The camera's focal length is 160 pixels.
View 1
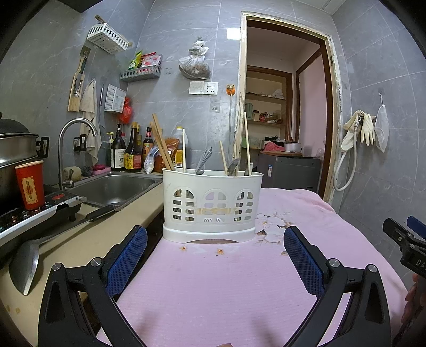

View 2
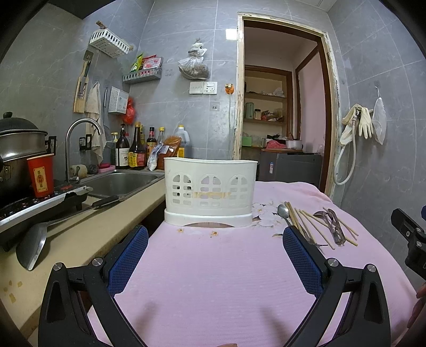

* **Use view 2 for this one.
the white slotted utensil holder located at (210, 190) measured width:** 117 millimetres
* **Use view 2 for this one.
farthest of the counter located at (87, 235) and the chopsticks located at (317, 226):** The chopsticks
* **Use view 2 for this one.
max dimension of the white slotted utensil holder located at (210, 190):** 177 millimetres
